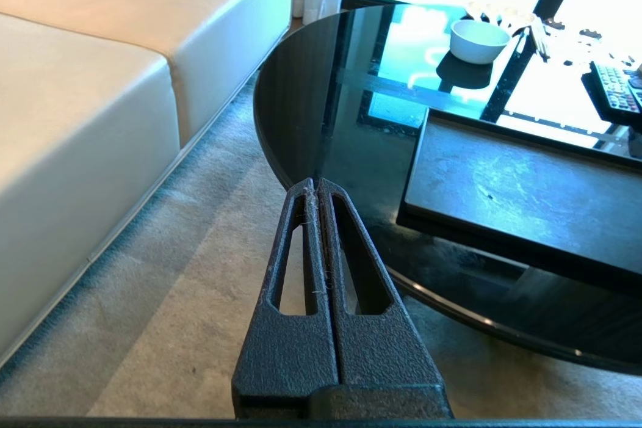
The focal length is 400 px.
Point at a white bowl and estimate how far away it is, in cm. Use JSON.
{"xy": [478, 38], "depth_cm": 85.3}
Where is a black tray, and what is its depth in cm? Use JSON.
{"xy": [556, 204], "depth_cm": 53.4}
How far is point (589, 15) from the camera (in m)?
1.830
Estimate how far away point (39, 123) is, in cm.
63.0
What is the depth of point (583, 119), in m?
0.699
